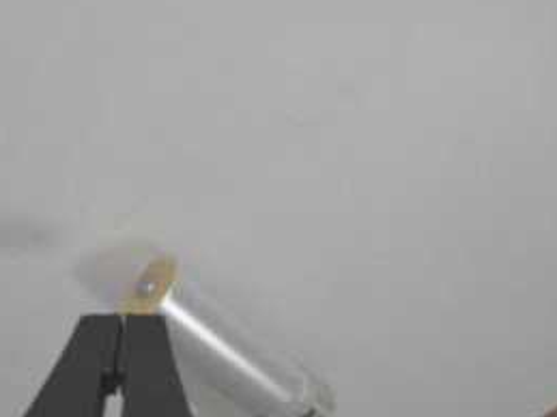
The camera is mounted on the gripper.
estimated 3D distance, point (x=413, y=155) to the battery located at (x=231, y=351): 6.7 centimeters
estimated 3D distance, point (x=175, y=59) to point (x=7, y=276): 7.4 centimeters
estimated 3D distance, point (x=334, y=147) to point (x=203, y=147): 3.2 centimeters
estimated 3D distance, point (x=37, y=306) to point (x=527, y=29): 15.0 centimeters
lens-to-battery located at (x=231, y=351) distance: 13.5 centimeters
